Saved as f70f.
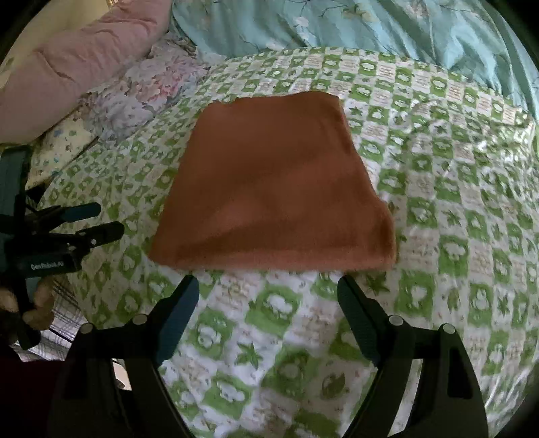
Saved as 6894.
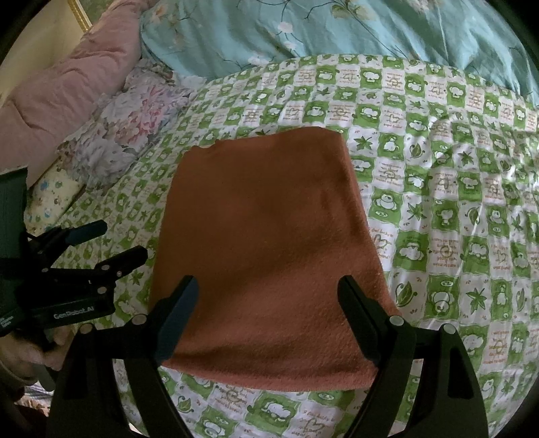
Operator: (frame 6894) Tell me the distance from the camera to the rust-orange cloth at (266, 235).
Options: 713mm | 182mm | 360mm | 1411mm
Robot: 182mm
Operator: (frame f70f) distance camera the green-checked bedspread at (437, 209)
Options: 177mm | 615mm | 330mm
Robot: 177mm
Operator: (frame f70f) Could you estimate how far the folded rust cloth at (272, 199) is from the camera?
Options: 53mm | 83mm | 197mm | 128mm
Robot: 197mm
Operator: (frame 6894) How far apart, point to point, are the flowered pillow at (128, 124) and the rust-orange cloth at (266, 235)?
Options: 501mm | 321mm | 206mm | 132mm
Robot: 501mm
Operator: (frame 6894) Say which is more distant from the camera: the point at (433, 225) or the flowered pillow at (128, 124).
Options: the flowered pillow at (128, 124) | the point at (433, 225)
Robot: the flowered pillow at (128, 124)
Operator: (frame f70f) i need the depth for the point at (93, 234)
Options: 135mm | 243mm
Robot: 135mm
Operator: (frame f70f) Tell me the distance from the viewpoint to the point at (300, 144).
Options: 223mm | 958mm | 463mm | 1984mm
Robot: 223mm
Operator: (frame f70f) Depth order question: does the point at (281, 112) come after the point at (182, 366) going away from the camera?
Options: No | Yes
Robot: Yes
